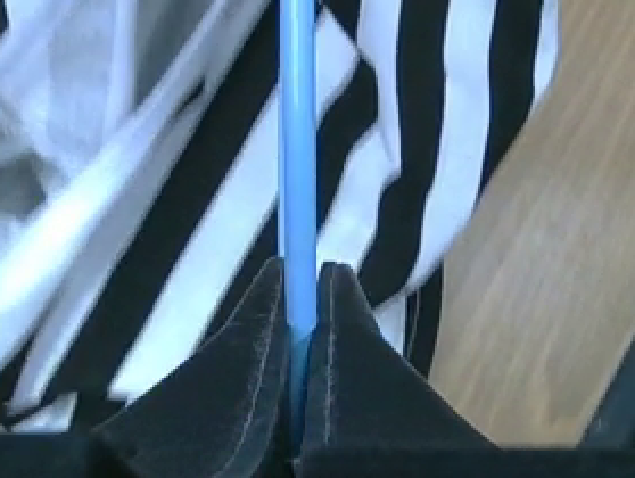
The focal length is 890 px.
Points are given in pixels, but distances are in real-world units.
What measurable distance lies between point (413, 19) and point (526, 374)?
0.151 m

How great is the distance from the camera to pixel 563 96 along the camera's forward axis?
381 millimetres

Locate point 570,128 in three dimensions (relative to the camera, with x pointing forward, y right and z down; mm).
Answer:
(380, 110, -48)

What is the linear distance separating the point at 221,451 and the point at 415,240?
255 millimetres

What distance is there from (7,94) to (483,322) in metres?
0.202

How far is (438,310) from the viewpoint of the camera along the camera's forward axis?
356mm

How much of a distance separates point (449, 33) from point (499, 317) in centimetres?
11.8

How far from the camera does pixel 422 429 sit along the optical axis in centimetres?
8.1

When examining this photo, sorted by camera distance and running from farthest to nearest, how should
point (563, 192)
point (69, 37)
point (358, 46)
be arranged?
point (563, 192) > point (358, 46) > point (69, 37)

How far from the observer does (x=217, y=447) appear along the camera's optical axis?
0.252ft

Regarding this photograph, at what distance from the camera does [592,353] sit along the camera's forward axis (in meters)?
0.370

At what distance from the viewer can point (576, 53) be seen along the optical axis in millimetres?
384

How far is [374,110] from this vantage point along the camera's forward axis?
1.068 ft

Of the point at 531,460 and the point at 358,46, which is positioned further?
the point at 358,46

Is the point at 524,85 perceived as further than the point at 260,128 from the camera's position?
Yes

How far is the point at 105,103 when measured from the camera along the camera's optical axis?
0.291 m

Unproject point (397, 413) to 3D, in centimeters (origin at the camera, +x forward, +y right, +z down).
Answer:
(8.6, 0.8, 1.6)

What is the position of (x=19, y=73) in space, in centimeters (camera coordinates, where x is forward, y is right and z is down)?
(28.7, -9.6, -5.3)

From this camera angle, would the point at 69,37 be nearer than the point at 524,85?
Yes

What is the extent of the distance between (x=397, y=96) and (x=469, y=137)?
3.2 centimetres

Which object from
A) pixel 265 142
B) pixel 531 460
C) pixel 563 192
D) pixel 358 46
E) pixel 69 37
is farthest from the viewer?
pixel 563 192

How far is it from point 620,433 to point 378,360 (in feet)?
0.993

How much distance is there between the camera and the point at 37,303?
0.293m
